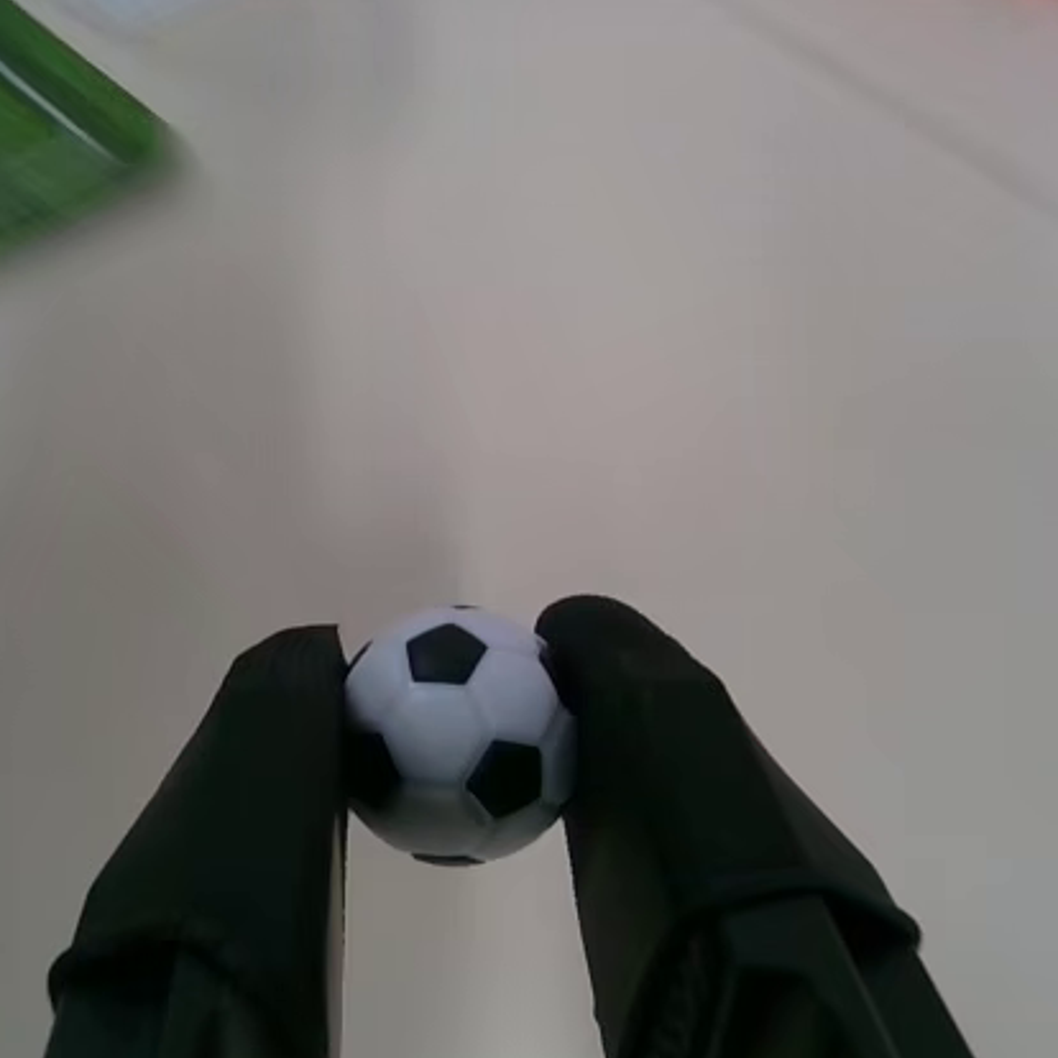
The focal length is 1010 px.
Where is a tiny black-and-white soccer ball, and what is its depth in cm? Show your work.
Position in the image: (451, 734)
Edge pixels: (461, 606), (461, 862)
Apparent span = 862 - 606 = 256 px
Physical span: about 2.1 cm
Distance from the camera = focal length * physical span / apparent span = 1010 * 2.1 / 256 = 8.3 cm
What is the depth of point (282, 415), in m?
0.184
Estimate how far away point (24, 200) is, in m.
0.200
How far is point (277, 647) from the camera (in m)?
0.083
